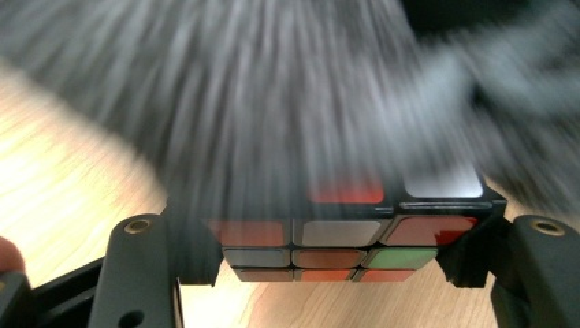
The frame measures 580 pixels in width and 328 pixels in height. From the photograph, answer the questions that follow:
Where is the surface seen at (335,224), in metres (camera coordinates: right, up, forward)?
(0.011, -0.015, 0.072)

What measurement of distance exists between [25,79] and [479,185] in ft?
1.421

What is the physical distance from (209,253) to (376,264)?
51mm

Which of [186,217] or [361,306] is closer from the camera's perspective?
[186,217]

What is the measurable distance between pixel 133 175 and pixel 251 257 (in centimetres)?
17.0

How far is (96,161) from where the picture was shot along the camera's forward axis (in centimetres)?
23.4

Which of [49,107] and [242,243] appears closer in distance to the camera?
[242,243]

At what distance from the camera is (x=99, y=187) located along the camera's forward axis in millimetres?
217

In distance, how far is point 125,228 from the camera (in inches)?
2.82

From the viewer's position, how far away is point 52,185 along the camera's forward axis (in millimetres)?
225

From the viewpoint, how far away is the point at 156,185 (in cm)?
21.2

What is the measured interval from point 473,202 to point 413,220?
1.4 cm

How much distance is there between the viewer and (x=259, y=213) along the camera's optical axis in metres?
0.071

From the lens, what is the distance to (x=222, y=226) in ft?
0.242

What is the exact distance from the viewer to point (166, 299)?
0.170 ft

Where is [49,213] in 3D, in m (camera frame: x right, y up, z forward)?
(-0.171, -0.035, 0.209)

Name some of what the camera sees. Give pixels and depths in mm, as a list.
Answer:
- multicoloured plastic puzzle cube [342,249]: 84 mm

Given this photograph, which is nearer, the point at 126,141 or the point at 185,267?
the point at 185,267
